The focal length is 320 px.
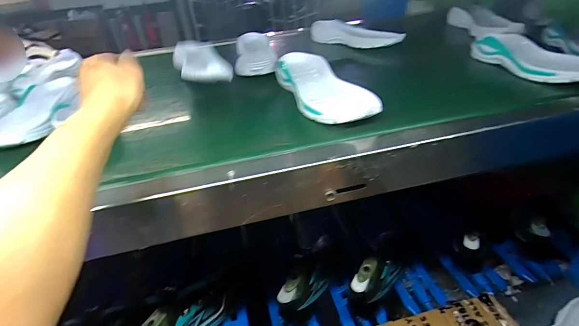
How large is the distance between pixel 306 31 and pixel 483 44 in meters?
0.440

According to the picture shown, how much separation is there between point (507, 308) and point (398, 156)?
44.0cm

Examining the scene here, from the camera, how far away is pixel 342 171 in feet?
1.382

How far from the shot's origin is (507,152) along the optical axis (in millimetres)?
716

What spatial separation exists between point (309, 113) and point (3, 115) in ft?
1.751

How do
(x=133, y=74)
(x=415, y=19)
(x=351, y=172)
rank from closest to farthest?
(x=133, y=74) < (x=351, y=172) < (x=415, y=19)

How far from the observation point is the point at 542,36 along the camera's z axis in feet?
2.404

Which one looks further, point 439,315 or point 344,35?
point 344,35

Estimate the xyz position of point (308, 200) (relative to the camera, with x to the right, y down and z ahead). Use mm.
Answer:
(26, 52, 437)

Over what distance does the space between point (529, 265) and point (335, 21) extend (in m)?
0.747

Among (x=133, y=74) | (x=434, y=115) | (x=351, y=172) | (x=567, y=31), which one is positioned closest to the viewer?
(x=133, y=74)

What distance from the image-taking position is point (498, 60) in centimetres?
62.0

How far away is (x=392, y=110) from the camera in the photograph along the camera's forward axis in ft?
3.480

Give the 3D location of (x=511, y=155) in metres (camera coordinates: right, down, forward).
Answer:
(0.496, -0.018, 0.709)

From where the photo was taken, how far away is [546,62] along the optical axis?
2.050ft

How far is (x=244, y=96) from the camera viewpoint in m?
0.658

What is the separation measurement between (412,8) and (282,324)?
1023 millimetres

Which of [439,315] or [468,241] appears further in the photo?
[468,241]

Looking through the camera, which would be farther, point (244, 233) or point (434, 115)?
point (434, 115)

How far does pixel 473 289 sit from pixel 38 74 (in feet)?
3.507

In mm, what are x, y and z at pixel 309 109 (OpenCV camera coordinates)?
(31, -84, 500)

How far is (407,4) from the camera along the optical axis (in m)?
1.055

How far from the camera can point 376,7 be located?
1.207 m
